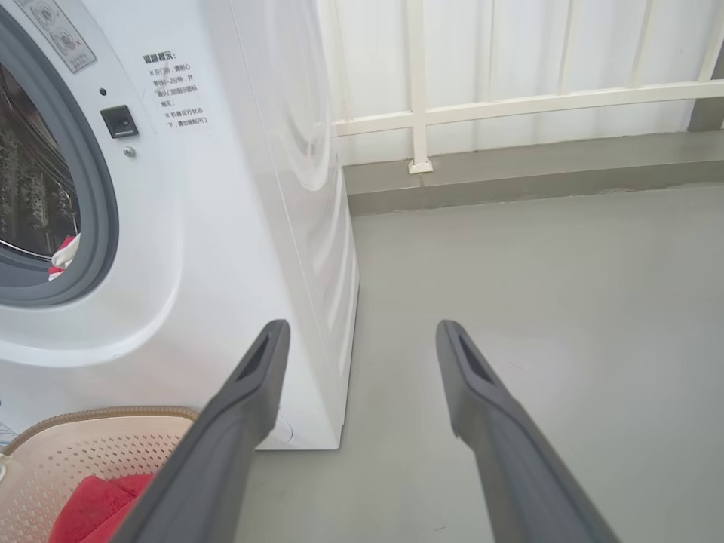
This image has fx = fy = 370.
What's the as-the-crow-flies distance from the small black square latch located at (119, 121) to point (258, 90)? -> roughly 0.103m
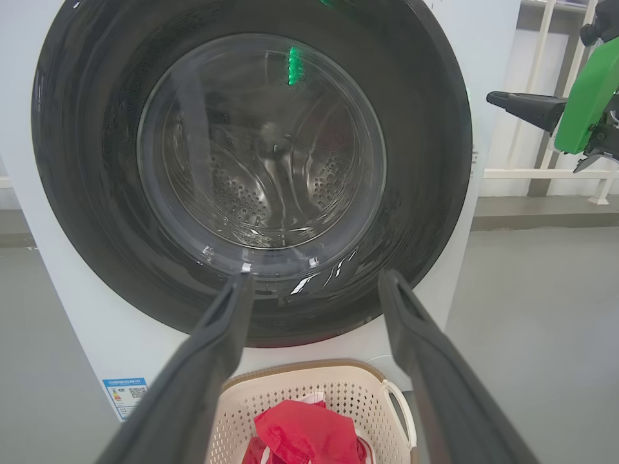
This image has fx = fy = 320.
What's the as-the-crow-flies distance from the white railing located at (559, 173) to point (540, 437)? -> roughly 1.134m
